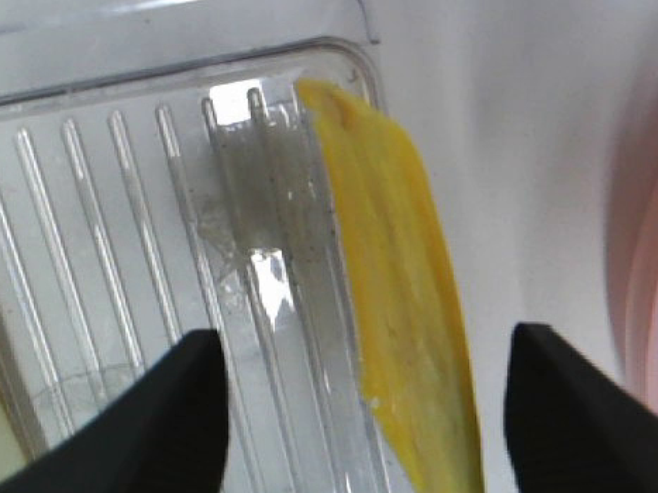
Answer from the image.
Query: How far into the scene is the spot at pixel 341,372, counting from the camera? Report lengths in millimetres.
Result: 187 millimetres
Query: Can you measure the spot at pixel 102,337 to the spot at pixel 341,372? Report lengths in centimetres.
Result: 6.2 centimetres
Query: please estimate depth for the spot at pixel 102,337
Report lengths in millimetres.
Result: 184 millimetres
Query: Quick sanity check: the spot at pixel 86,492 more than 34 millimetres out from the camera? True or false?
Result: True
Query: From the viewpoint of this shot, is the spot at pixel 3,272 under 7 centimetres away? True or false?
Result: False
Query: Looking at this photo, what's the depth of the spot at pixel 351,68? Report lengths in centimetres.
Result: 16.2 centimetres
